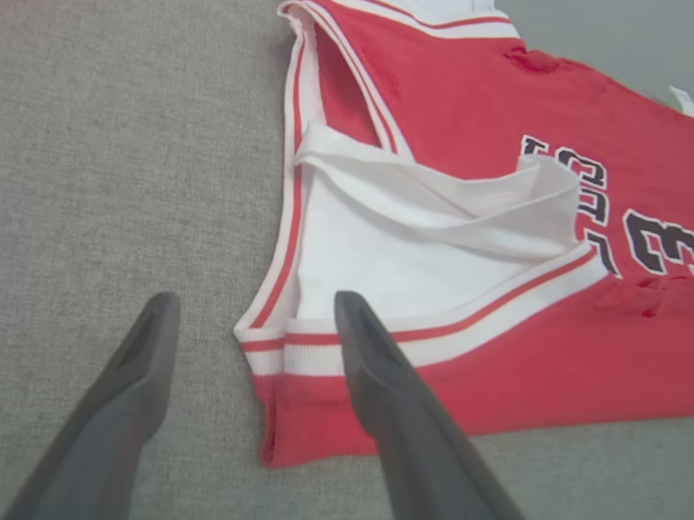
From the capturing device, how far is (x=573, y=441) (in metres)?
0.205

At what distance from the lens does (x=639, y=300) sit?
0.238 metres

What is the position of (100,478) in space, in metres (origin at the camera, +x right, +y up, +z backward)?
(-0.035, -0.032, -0.057)

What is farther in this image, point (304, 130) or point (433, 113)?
point (433, 113)

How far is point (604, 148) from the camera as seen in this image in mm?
311

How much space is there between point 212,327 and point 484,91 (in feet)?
0.697

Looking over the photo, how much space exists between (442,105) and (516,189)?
0.070 metres

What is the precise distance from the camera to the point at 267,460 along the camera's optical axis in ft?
0.441

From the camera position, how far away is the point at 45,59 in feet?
0.501

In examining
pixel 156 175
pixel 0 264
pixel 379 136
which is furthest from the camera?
pixel 379 136

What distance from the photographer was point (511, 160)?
25.4 centimetres

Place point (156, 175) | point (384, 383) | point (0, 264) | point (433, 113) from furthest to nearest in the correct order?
point (433, 113)
point (156, 175)
point (0, 264)
point (384, 383)

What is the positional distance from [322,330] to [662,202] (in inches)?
10.84

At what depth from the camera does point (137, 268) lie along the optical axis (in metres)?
0.139

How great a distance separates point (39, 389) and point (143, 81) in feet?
0.409

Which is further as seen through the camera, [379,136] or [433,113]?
[433,113]

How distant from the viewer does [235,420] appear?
13.8cm

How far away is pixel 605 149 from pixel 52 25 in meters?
0.319

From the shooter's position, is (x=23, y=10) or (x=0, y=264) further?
(x=23, y=10)

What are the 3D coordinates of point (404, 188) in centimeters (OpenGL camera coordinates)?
(2.3, 2.9, -18.8)

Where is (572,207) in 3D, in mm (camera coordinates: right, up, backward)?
(90, 21, -196)

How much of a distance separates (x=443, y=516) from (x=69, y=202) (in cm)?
14.1

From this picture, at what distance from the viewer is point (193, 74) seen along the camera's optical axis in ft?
0.600
